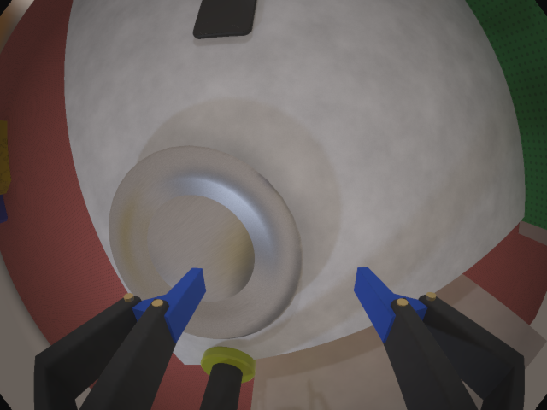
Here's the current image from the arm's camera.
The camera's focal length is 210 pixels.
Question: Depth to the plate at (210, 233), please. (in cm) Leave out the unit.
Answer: 21.8

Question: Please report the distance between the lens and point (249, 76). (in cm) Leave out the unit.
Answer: 18.7

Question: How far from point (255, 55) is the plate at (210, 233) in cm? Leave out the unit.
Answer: 20.3

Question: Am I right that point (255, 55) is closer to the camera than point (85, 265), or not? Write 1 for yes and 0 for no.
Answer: 1

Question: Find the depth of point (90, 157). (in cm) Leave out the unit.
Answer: 20.6

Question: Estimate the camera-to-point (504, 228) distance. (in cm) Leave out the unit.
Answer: 21.4

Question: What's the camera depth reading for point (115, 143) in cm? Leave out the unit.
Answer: 20.3

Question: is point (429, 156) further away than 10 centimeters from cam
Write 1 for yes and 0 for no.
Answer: 1

